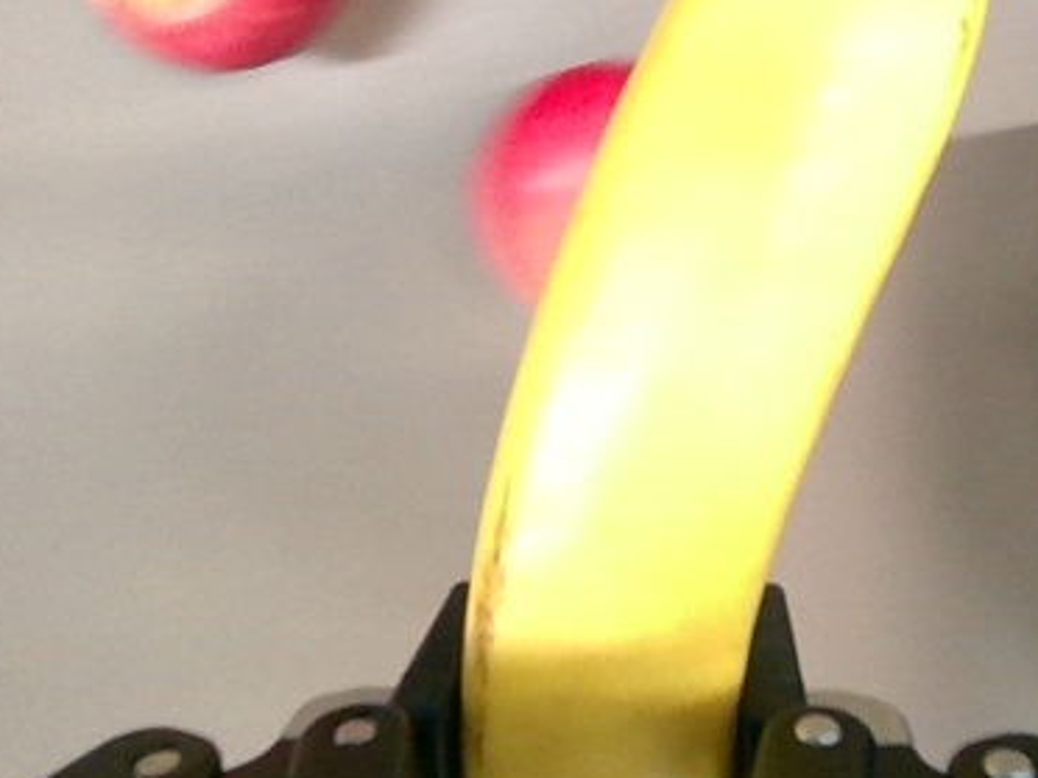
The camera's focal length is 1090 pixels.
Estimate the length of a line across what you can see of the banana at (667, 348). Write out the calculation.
Real size ≈ 3.5 cm
Edges: (538, 307), (831, 400)
Size in pixels = √((831 − 538)² + (400 − 307)²) = 307 px
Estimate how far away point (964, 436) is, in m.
0.368
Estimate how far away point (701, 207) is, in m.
0.113
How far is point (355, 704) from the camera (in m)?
0.121
